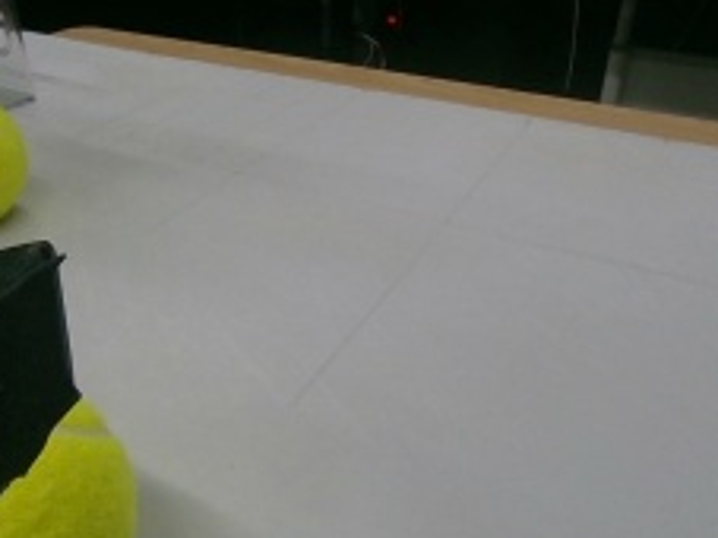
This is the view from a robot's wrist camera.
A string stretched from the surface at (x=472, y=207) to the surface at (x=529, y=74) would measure 1.439 m.
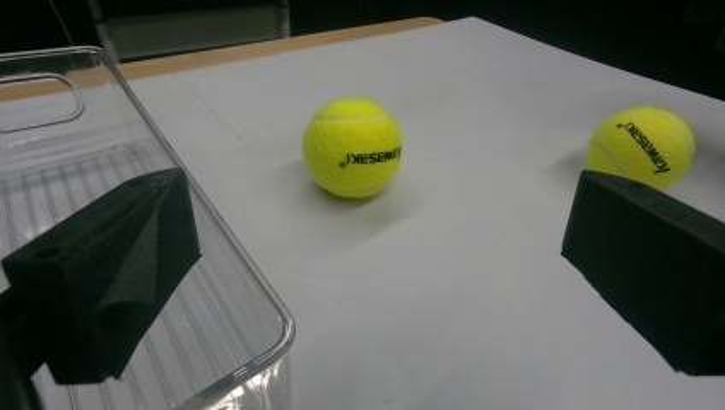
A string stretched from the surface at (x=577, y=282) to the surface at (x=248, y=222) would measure 0.291 m.
